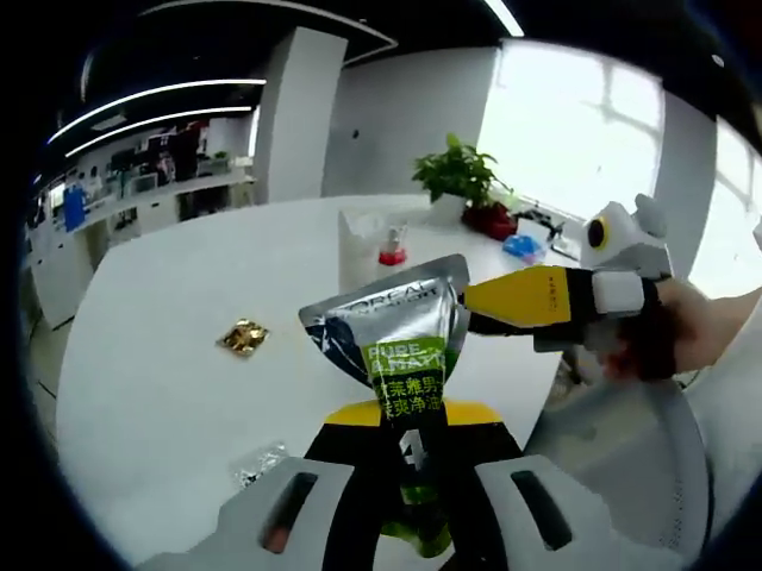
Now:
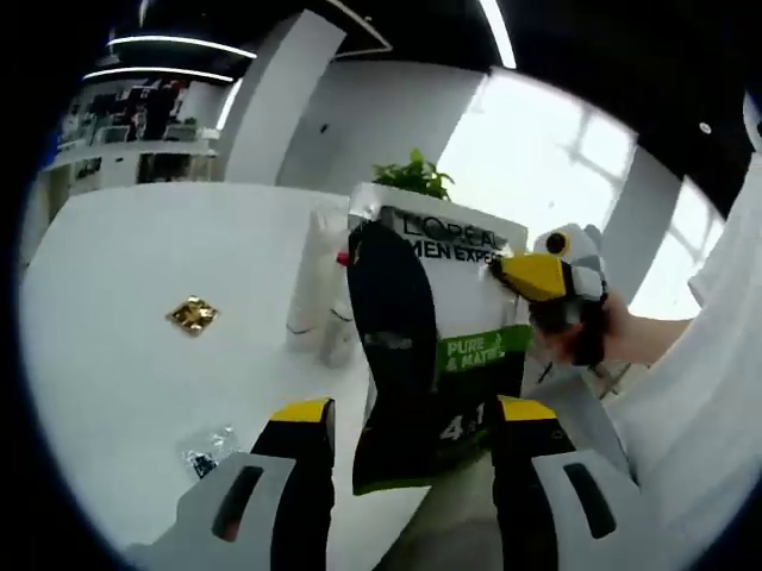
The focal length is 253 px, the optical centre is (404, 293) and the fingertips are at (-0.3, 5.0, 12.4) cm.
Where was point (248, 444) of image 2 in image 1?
[301, 451]
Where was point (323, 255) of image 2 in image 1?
[361, 258]
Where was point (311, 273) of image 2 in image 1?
[349, 278]
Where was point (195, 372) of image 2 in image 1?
[248, 394]
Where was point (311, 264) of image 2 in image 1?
[349, 270]
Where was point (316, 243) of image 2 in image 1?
[349, 246]
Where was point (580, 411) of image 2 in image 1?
[664, 413]
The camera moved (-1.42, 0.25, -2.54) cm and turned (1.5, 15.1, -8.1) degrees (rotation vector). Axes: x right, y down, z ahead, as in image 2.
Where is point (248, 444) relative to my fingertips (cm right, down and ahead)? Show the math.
In image 1: (301, 451)
Lens distortion: too large to triangulate
Depth by eye ≈ 16.5 cm
Right of the camera ≈ -14.2 cm
Down from the camera ≈ 13.7 cm
Offset = (right, down, depth) - fingertips = (-14.2, 13.7, 16.5) - (-0.3, 5.0, 12.4) = (-13.9, 8.7, 4.1) cm
Would the fingertips close on that exact spot? no
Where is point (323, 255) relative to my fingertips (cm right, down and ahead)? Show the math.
In image 1: (361, 258)
Lens distortion: too large to triangulate
Depth by eye ≈ 24.6 cm
Right of the camera ≈ -8.3 cm
Down from the camera ≈ -3.9 cm
Offset = (right, down, depth) - fingertips = (-8.3, -3.9, 24.6) - (-0.3, 5.0, 12.4) = (-8.0, -8.9, 12.2) cm
Would the fingertips close on that exact spot? no
